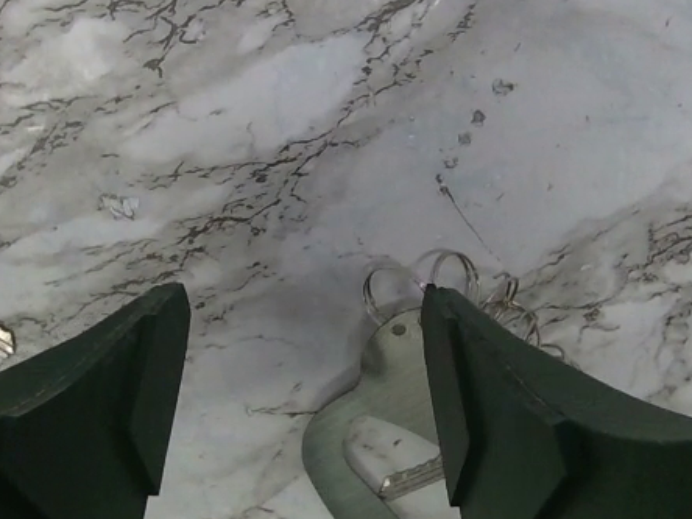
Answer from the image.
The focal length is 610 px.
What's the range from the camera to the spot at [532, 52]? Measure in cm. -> I'd say 18.4 centimeters.
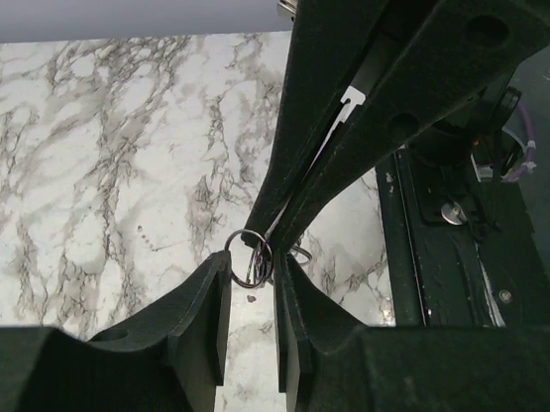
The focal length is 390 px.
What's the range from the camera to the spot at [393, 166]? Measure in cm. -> I'd say 47.4 centimeters.
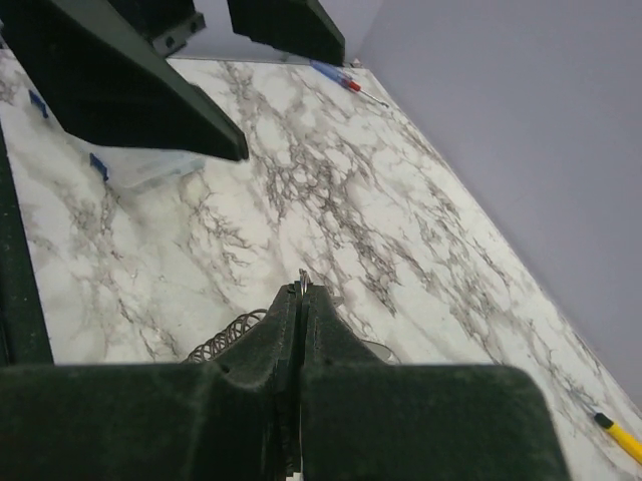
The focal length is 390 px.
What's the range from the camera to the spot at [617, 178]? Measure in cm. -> I'd say 57.7 centimeters.
